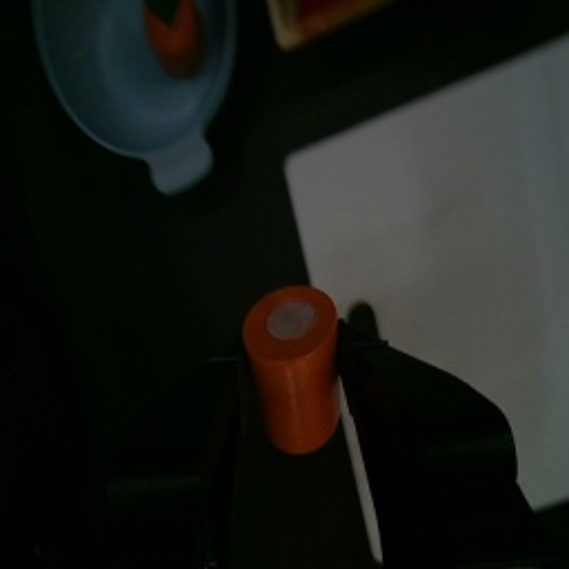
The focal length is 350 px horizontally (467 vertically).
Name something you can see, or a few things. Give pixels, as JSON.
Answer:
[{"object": "bowl", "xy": [147, 90]}, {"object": "white cutting board", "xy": [456, 223]}]

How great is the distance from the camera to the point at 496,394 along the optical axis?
35.0 cm

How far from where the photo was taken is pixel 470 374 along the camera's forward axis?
34.8 centimetres

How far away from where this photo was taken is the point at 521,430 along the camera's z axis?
0.353m
